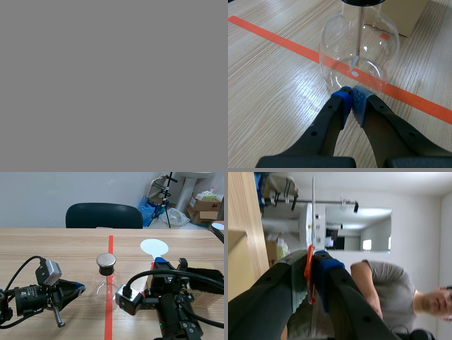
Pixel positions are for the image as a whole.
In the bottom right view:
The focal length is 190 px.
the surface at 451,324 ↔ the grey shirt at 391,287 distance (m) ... 1.73
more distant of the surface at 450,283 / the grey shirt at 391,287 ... surface at 450,283
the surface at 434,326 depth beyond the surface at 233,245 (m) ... 2.42
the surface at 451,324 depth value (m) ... 2.30
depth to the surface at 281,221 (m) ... 2.28
